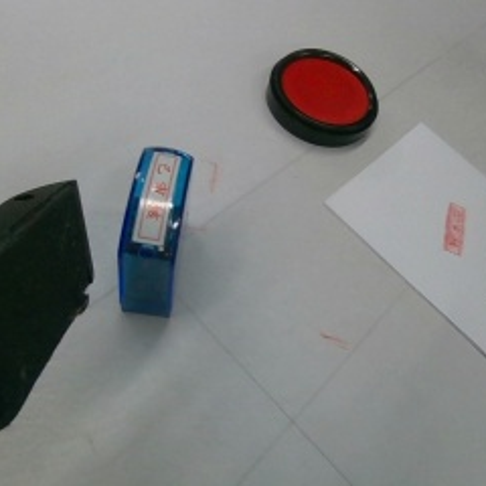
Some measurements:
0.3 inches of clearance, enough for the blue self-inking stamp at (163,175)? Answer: no
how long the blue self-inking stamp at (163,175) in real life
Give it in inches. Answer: My estimate is 2.7 inches.
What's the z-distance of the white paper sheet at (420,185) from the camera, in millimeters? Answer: 261 millimeters.
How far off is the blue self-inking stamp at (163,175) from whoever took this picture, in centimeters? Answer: Depth: 15.5 centimeters.
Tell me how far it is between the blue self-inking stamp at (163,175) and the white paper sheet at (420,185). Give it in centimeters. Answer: 16.7 centimeters
